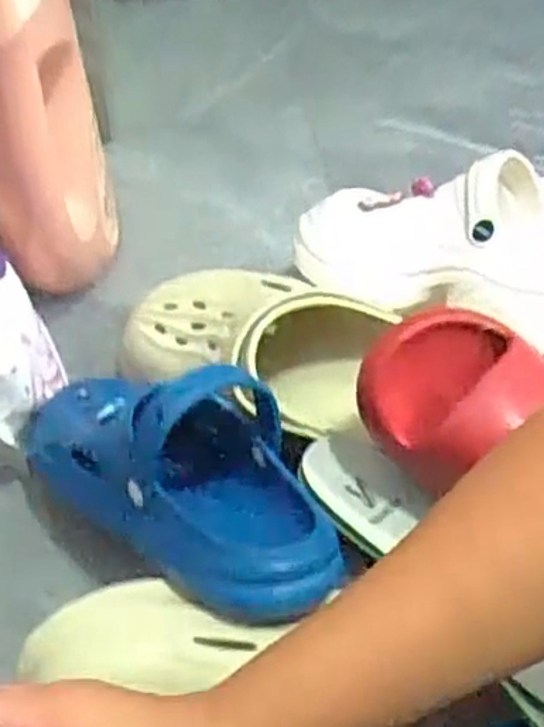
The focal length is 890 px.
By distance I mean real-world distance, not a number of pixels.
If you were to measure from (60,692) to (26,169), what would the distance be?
40.8 centimetres

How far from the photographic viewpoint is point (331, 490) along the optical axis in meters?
0.53

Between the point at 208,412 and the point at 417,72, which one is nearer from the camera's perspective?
the point at 208,412

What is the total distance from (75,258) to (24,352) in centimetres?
13.3

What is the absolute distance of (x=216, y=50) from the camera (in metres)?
1.11

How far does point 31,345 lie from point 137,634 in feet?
0.77

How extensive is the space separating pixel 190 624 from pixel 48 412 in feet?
0.68

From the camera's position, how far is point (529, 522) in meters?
0.34

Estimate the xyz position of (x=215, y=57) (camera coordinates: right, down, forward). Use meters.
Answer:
(-0.068, -0.366, 1.104)

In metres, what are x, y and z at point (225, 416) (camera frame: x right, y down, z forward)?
(-0.025, 0.030, 0.477)

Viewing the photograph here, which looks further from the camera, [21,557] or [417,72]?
[417,72]

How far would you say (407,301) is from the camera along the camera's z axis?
0.60 meters

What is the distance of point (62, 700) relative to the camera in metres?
0.35

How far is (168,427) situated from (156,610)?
9.8cm

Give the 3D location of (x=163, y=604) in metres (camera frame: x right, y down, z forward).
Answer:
(-0.058, 0.130, 0.473)

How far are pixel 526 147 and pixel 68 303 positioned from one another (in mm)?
472

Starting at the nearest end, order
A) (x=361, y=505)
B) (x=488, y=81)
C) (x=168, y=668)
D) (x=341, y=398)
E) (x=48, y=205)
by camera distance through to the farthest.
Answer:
(x=168, y=668) < (x=361, y=505) < (x=341, y=398) < (x=48, y=205) < (x=488, y=81)

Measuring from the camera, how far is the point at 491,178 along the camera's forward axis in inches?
24.18

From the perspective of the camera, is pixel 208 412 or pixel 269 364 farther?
pixel 269 364

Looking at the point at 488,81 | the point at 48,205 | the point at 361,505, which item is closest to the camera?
the point at 361,505

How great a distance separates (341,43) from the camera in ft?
3.49

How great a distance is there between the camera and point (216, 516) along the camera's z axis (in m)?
0.47

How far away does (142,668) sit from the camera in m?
0.44
